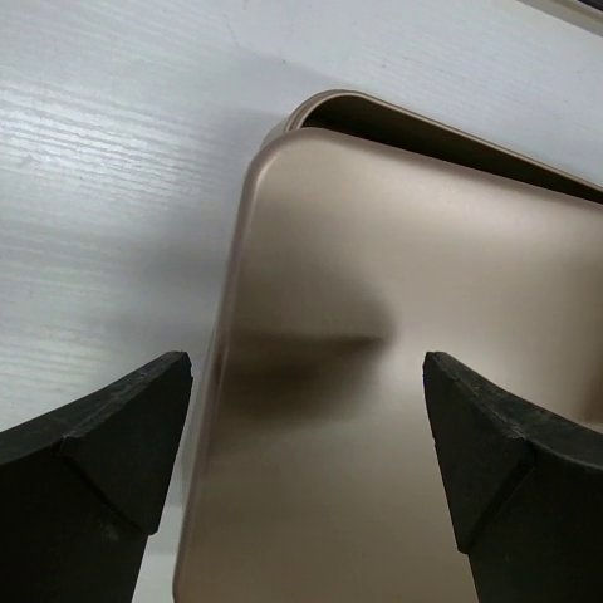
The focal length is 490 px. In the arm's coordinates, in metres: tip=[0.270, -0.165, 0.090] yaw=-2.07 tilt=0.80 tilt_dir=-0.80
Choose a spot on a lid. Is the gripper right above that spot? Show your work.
Lid: at (472, 289)
Going straight down, the gripper lands at: (300, 357)
Gap right in the picture ≈ 0.061 m
Gap up in the picture ≈ 0.020 m
Picture right, in the arm's axes = (cos(yaw), sin(yaw)) = (cos(-2.07), sin(-2.07)) = (-0.479, -0.878)
Picture up, in the arm's axes = (-sin(yaw), cos(yaw)) = (0.878, -0.479)
Move = gap right × picture right + gap up × picture up = 0.061 × (-0.479, -0.878) + 0.020 × (0.878, -0.479) = (-0.012, -0.063) m
Goal = tip + move = (0.270, -0.165) + (-0.012, -0.063) = (0.258, -0.228) m
Distance to move = √((-0.012)² + (-0.063)²) = 0.064 m
Lined up (within 0.02 m)? 0.064 ≥ 0.02, so no
